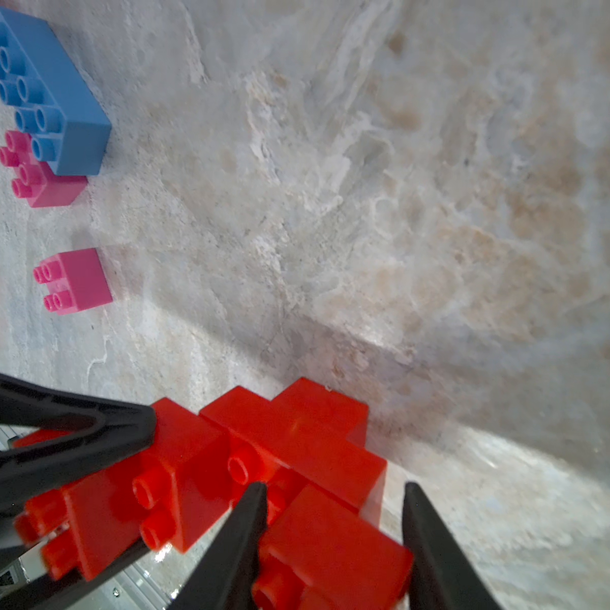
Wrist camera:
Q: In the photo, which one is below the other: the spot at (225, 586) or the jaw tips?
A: the spot at (225, 586)
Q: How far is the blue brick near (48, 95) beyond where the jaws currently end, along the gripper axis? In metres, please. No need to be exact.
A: about 0.11 m
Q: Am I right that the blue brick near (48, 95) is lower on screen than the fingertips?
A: no
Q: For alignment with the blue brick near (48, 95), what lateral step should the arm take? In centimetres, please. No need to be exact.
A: left: 13 cm
